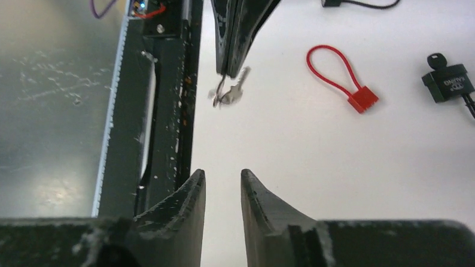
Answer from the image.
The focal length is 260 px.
how far ahead along the gripper direction is the small black padlock at pixel 447,82
A. 37 centimetres B. 24 centimetres
=> B
Which way to the small black padlock at pixel 447,82 from the tool tip, left or right?
A. left B. right
=> B
